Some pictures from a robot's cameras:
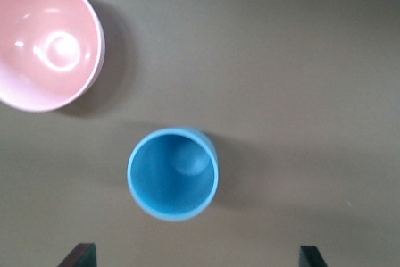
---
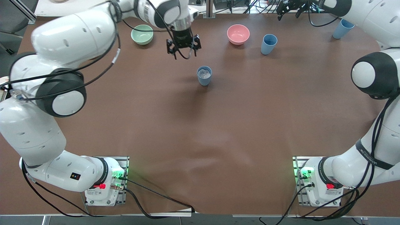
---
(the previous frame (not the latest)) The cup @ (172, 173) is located twenty-three centimetres from the end effector's fingertips.
